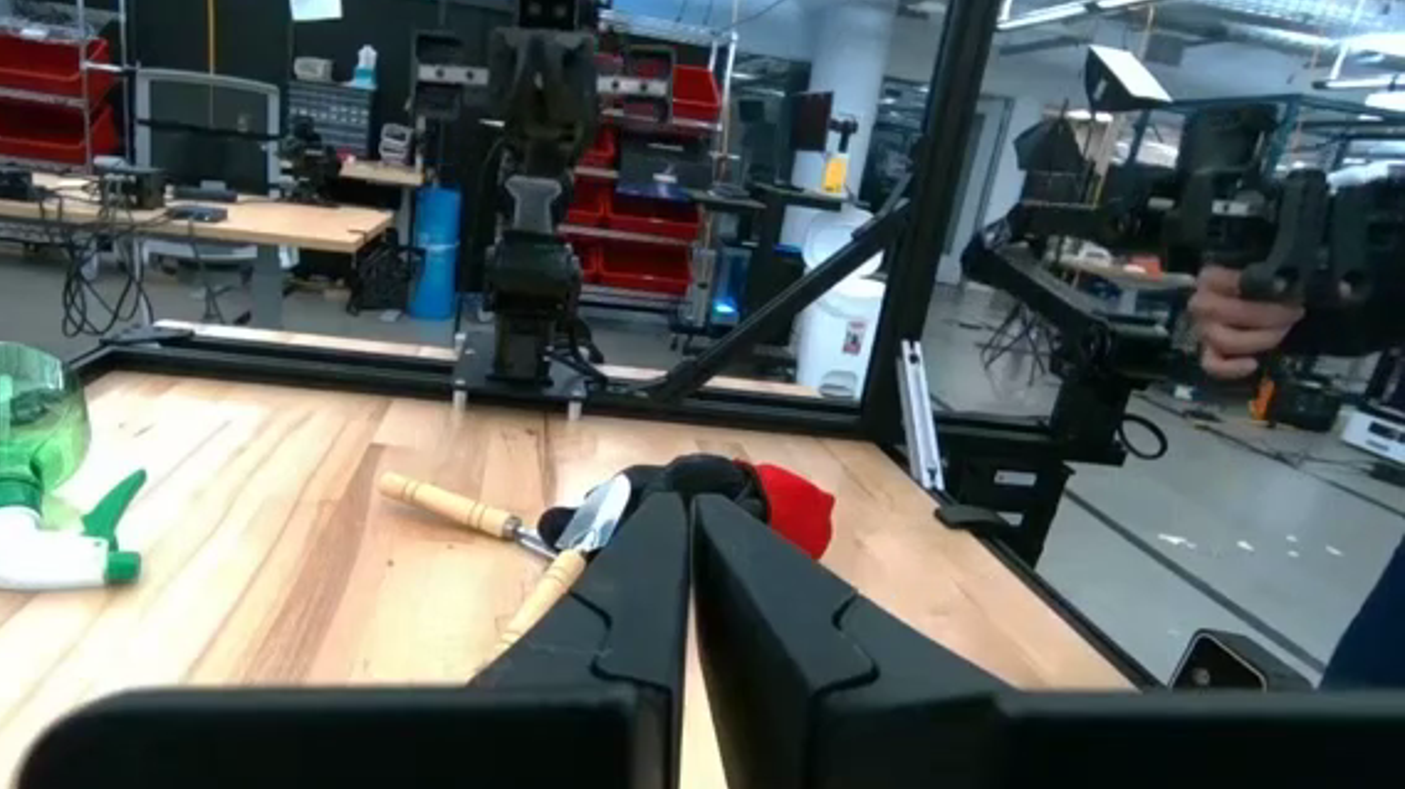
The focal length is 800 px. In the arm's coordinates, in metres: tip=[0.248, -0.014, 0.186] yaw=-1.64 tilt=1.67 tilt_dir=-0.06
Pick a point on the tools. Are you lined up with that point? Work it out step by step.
Tools: pixel (461, 508)
Where the gripper would land if lowered straight down: below the picture
Offset right in the picture ≈ -0.091 m
Offset up in the picture ≈ 0.384 m
Picture right, in the arm's axes = (cos(yaw), sin(yaw)) = (cos(-1.64), sin(-1.64)) = (-0.069, -0.998)
Picture up, in the arm's axes = (-sin(yaw), cos(yaw)) = (0.998, -0.069)
Move = offset right · picture right + offset up · picture up = -0.091 · (-0.069, -0.998) + 0.384 · (0.998, -0.069) = (0.390, 0.064) m
Target = tip + move = (0.248, -0.014) + (0.390, 0.064) = (0.638, 0.050) m
Distance to move = √(0.390² + 0.064²) = 0.395 m
Lined up (within 0.02 m)? 0.395 ≥ 0.02, so no
